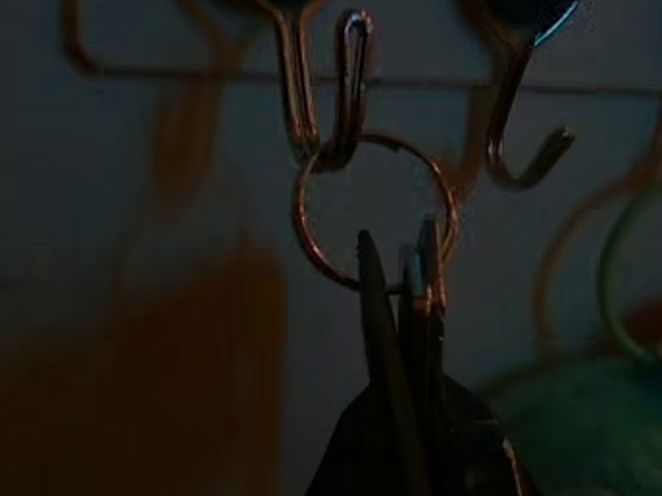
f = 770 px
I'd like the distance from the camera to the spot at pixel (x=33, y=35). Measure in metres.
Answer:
about 0.108 metres
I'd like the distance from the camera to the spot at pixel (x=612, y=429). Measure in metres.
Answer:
about 0.142 metres
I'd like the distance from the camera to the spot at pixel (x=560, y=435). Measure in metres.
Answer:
about 0.143 metres
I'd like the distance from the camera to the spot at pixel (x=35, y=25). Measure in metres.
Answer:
about 0.107 metres
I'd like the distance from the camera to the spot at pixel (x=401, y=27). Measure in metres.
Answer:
about 0.123 metres
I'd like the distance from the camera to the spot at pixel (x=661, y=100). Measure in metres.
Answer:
about 0.151 metres
